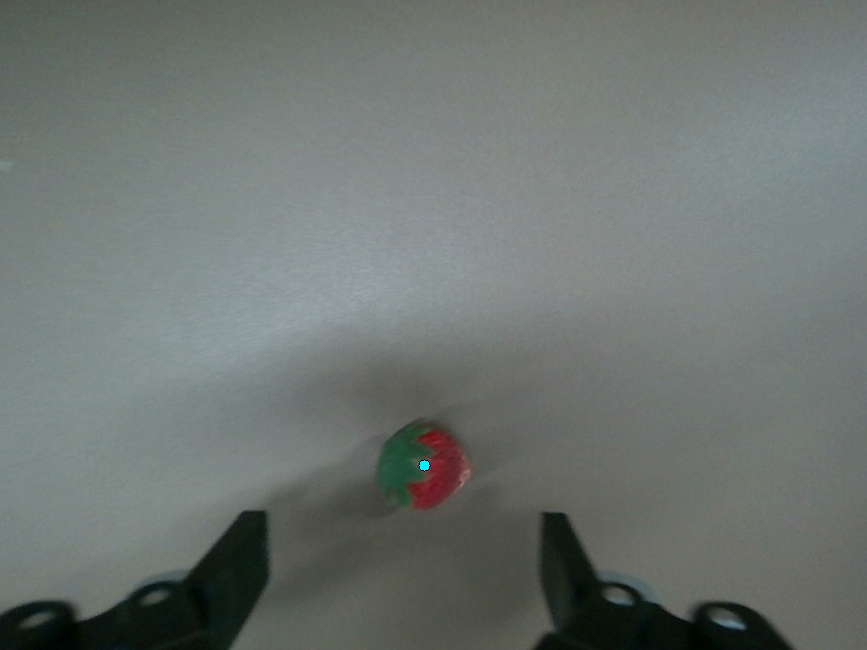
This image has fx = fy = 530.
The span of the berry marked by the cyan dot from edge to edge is 0.034 m.
